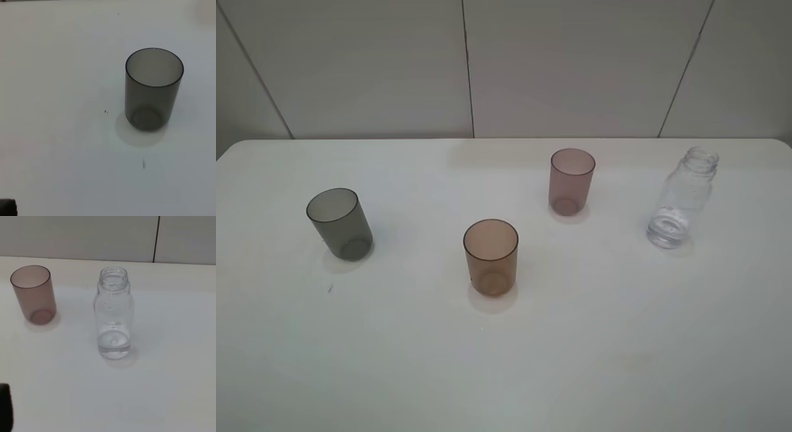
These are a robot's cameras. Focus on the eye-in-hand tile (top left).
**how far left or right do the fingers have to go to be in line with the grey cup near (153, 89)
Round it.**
Estimate: 6 cm right.

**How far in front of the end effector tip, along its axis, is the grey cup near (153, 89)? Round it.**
25 cm ahead.

